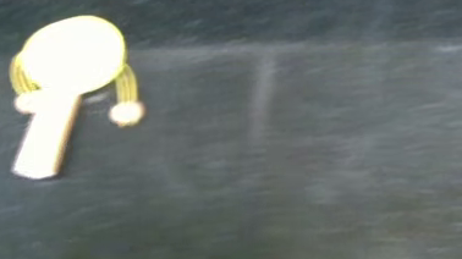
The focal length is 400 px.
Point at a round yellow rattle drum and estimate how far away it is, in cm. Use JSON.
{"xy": [70, 60], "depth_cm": 23.3}
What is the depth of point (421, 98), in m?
0.272
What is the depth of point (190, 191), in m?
0.229
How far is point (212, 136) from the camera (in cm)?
24.2
